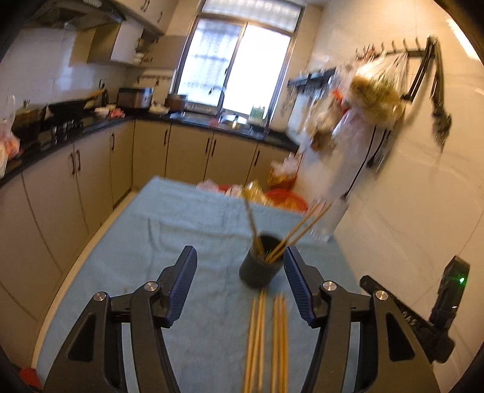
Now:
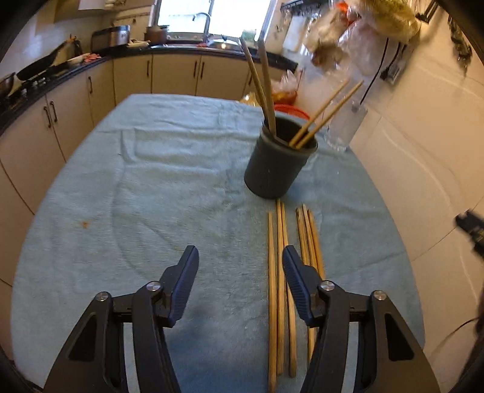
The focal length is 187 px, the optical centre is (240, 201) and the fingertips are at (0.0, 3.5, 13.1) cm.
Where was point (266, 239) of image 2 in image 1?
[249, 316]
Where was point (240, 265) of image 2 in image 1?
[230, 330]
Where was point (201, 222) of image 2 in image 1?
[206, 303]
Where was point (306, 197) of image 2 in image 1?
[283, 287]
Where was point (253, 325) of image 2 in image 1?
[235, 365]
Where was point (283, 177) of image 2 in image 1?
[266, 273]
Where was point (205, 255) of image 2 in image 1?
[209, 323]
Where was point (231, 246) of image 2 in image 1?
[225, 319]
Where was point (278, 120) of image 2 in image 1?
[263, 237]
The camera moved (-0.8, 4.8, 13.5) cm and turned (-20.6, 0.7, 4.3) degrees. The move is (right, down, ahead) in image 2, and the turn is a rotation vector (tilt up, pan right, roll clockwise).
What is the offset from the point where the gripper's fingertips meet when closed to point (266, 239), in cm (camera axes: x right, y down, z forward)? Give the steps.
Same point in image 1: (249, 316)
Lens distortion: too large to triangulate
Depth: about 23.5 cm
Right of the camera = (x - centre x) * depth / focal length = (266 - 240) * 23.5 / 187 = 3.3 cm
Down from the camera = (y - centre y) * depth / focal length = (239 - 201) * 23.5 / 187 = 4.8 cm
Offset = (right, down, depth) - fingertips = (3.3, 4.8, 23.5) - (0.0, 3.5, 13.1) = (3.3, 1.3, 10.4) cm
Would the fingertips close on that exact spot? no
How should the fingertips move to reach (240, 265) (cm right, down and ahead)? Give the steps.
Same point in image 1: (230, 330)
Lens distortion: too large to triangulate
Depth: about 20.5 cm
Right of the camera: about 0.0 cm
Down from the camera: about 7.4 cm
Offset = (right, down, depth) - fingertips = (0.0, 7.4, 20.5) - (0.0, 3.5, 13.1) = (0.0, 3.9, 7.4) cm
Would the fingertips close on that exact spot? no
